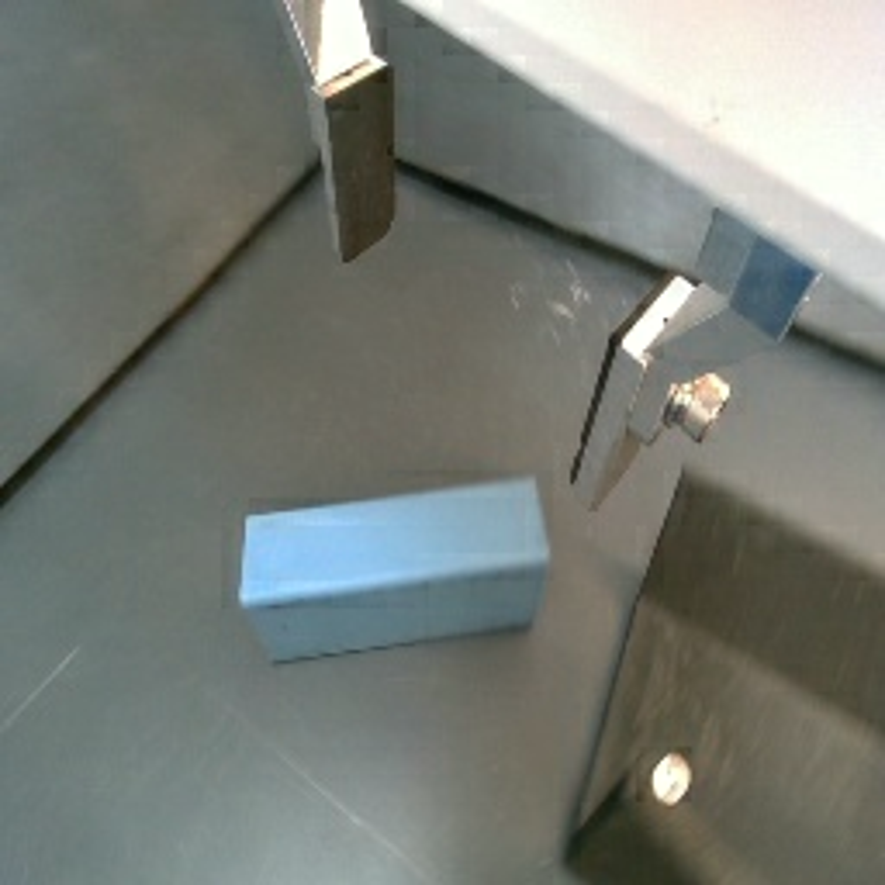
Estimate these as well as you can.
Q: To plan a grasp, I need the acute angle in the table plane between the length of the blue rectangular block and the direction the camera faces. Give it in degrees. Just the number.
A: 83
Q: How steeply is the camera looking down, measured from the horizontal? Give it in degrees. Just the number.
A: 52
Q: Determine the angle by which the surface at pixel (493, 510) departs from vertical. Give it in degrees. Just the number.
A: 89
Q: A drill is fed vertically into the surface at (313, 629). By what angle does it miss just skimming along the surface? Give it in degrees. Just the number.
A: 1
